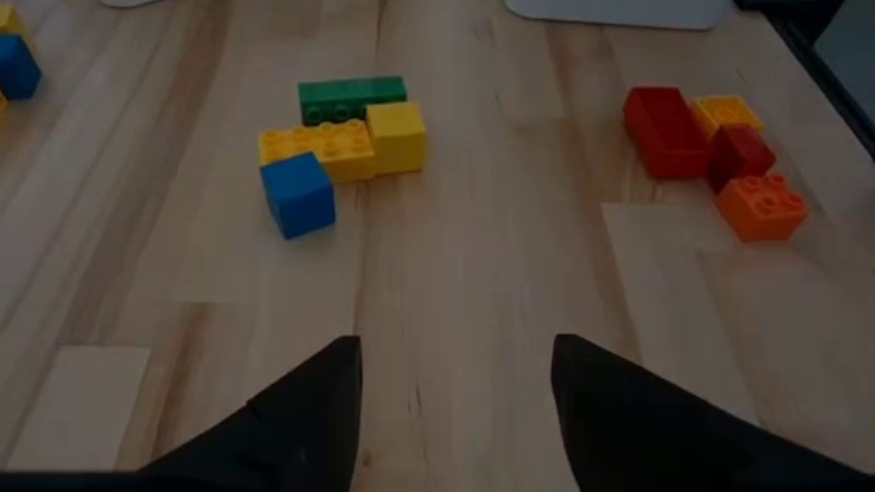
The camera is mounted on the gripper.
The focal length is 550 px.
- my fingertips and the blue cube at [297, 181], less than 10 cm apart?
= no
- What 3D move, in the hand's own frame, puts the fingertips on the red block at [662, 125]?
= right: 14.2 cm, up: 2.4 cm and forward: 24.7 cm
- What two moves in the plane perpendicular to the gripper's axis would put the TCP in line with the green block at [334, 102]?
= left: 5.7 cm and up: 3.8 cm
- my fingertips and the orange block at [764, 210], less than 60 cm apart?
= yes
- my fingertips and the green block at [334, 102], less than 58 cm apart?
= yes
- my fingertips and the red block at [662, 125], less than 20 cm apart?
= no
